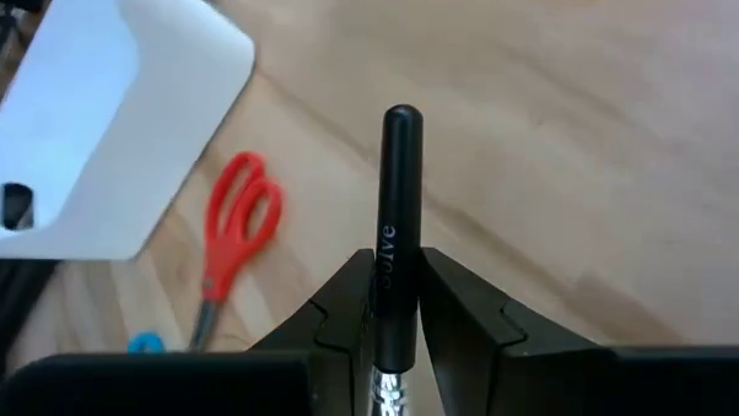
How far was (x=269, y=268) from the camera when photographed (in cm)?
18.7

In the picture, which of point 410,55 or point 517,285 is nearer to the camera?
point 517,285

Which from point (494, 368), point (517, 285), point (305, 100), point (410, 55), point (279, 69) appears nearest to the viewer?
point (494, 368)

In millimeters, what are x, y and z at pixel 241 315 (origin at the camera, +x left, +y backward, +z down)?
(61, -191, 51)

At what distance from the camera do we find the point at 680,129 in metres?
0.103

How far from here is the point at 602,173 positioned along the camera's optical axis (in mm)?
112

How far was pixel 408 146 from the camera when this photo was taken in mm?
100

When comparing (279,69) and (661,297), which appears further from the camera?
(279,69)

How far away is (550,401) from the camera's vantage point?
49 millimetres

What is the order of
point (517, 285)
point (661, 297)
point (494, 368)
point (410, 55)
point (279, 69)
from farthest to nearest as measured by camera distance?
point (279, 69) → point (410, 55) → point (517, 285) → point (661, 297) → point (494, 368)

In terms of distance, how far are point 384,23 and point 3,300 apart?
1.466 ft

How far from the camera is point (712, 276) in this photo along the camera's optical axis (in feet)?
0.304

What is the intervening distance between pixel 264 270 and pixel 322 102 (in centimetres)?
8.5

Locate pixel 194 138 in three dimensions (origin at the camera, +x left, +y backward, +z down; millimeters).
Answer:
(105, -238, -42)

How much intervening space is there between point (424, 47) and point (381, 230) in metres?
0.097

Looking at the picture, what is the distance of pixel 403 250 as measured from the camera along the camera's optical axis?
9.9 centimetres

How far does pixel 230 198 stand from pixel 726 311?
206mm

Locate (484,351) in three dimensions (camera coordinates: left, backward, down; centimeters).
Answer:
(-2.0, -6.8, 2.4)

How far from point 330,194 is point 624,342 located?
117 mm

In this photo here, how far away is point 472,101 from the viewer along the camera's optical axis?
5.65 inches

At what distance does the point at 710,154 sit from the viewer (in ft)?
0.322

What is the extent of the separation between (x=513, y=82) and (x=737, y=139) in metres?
0.062

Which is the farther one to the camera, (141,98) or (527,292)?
(141,98)
